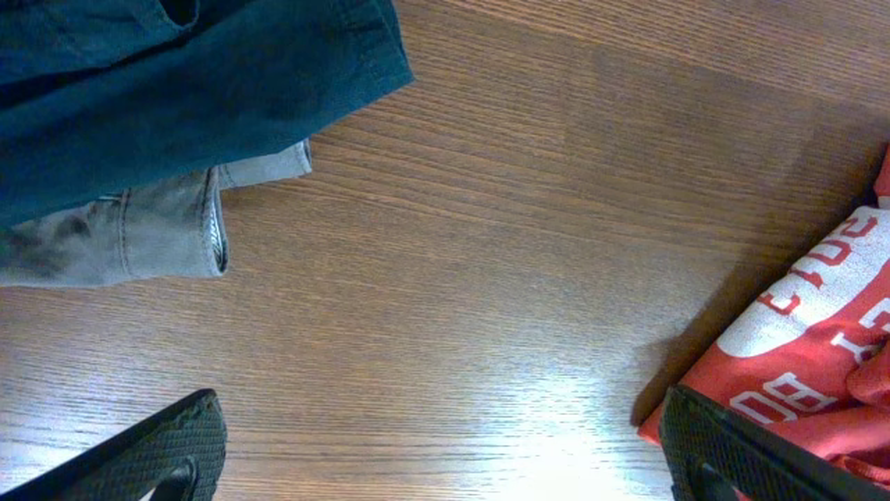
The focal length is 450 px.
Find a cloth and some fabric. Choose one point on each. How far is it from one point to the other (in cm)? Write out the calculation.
Cloth: at (276, 64), depth: about 15.3 cm
Fabric: at (146, 234), depth: about 18.2 cm
Gap across the image: about 8.5 cm
Depth gap = 18.2 - 15.3 = 2.9 cm
Distance = sqrt(gap across the image^2 + depth gap^2) = sqrt(8.5^2 + 2.9^2) = 9.0 cm
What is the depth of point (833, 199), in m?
0.28
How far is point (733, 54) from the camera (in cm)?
24.7
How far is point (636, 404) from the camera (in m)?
0.30
